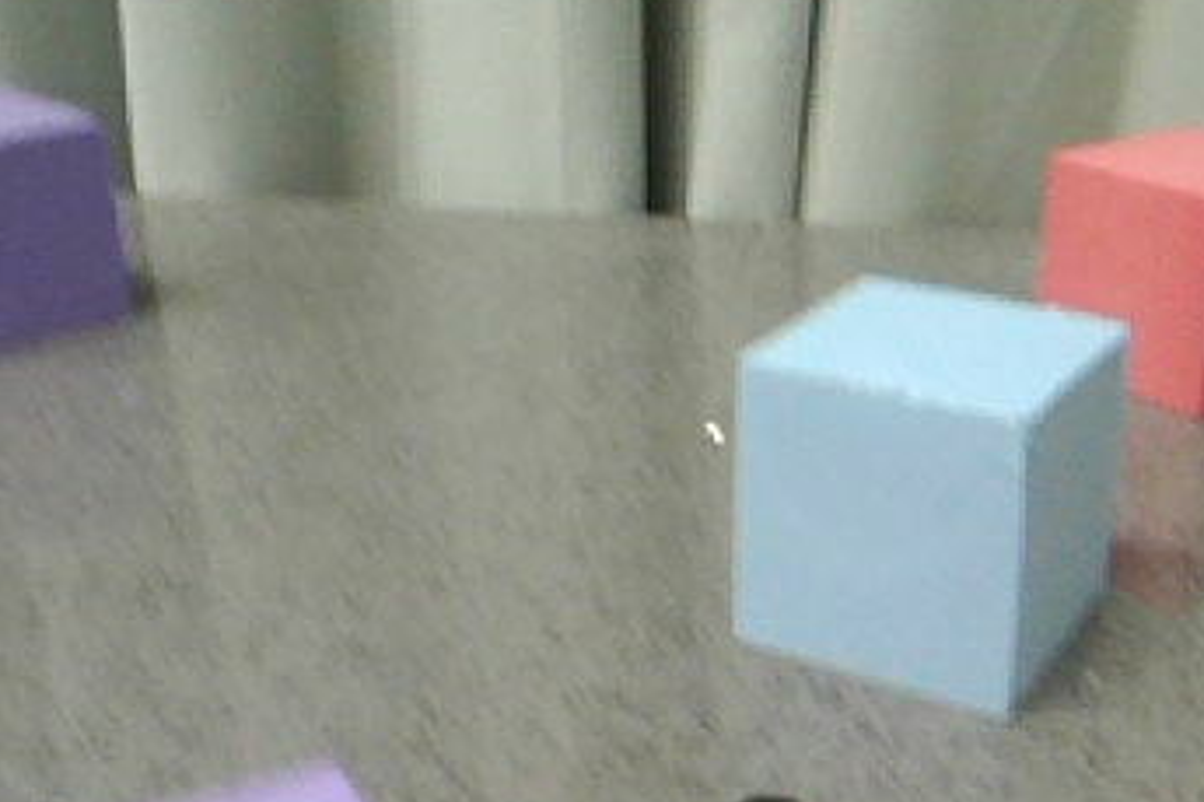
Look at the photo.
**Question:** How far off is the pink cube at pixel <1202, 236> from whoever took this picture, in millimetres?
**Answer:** Approximately 446 millimetres.

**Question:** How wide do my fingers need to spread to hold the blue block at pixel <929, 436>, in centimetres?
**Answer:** Roughly 7.9 centimetres.

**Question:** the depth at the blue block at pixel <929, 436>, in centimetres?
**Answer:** The camera is 31.6 centimetres from the blue block at pixel <929, 436>.

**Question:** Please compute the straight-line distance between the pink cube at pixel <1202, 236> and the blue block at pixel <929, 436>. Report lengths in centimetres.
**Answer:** Roughly 16.5 centimetres.

